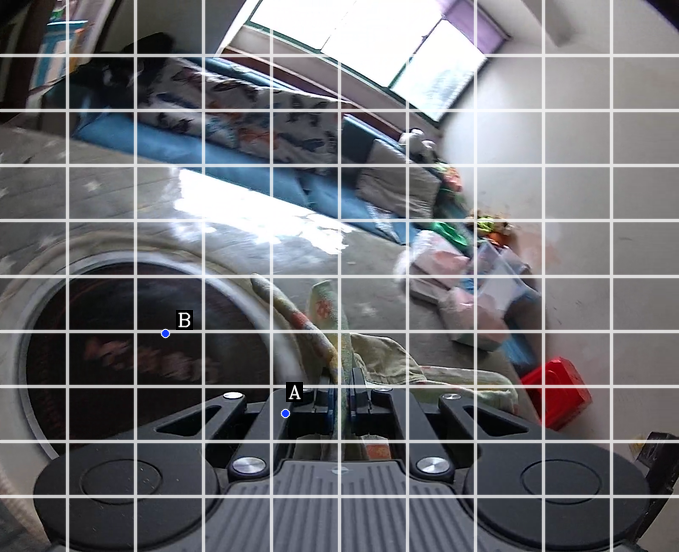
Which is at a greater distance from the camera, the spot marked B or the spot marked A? spot marked B
